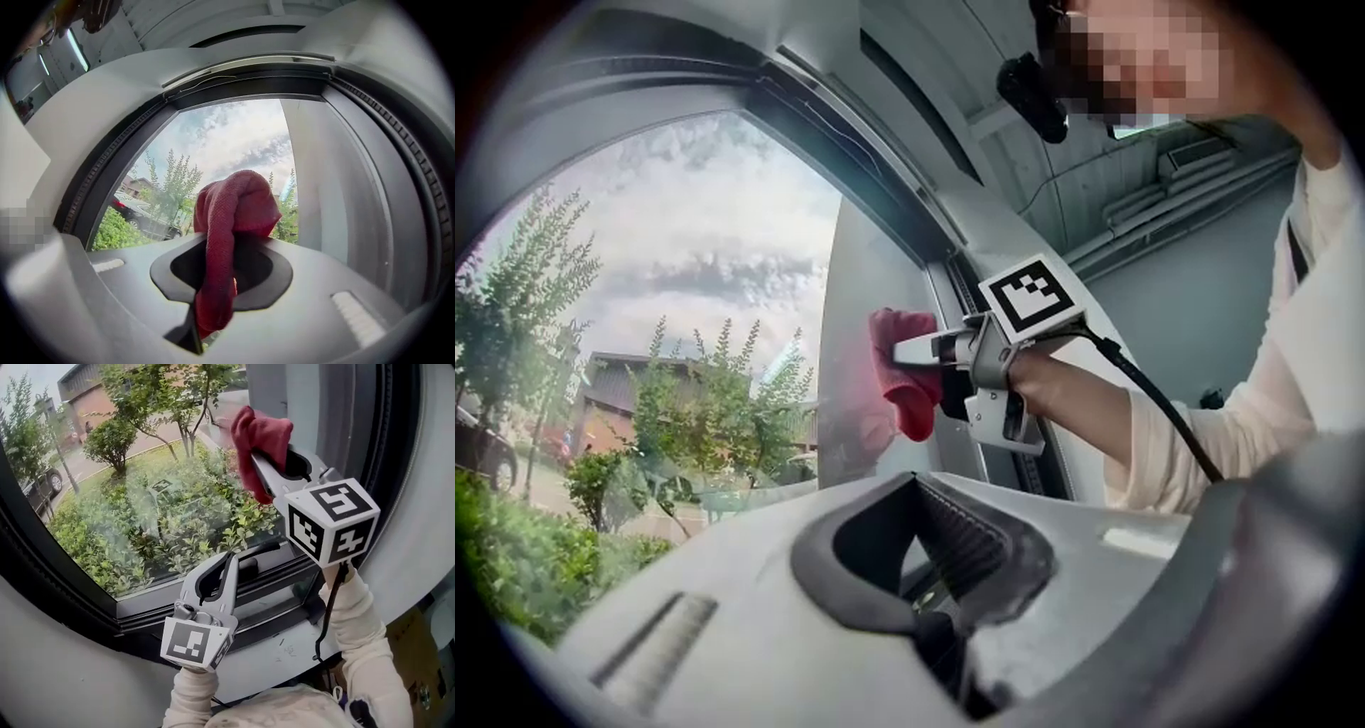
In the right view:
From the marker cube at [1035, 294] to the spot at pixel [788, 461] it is 2344 mm.
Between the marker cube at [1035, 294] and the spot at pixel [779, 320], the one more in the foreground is the marker cube at [1035, 294].
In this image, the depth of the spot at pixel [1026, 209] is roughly 1371 mm.
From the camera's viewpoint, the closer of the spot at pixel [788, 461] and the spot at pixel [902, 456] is the spot at pixel [902, 456].
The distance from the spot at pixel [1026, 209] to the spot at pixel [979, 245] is 1304 mm.
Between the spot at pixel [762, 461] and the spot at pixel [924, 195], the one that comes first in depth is the spot at pixel [924, 195].
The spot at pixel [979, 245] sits 639 mm from the camera.
